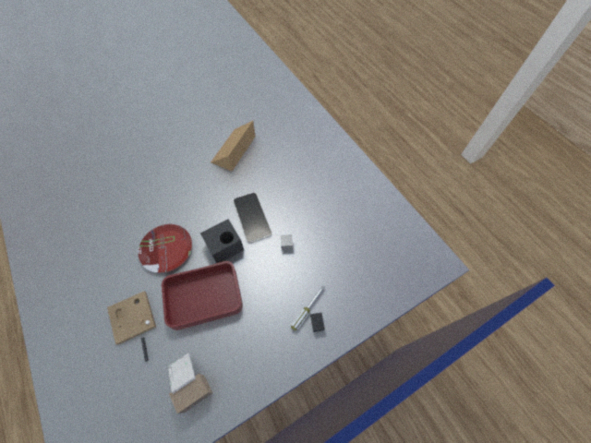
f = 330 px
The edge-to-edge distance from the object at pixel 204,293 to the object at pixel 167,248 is 2 cm.
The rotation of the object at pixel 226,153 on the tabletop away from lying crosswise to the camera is 66°.
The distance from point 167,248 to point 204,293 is 16 cm.
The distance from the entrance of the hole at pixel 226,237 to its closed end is 5 cm.
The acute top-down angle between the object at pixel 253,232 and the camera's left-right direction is 69°.
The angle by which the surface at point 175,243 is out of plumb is 90°.
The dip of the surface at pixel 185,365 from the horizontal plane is 41°.
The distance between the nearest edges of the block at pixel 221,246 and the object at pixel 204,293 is 1 cm.
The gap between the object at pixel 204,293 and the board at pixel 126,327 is 3 cm.
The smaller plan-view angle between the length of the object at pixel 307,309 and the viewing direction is 36°.
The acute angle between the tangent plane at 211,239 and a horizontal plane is 0°.
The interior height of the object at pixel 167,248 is 1 cm.
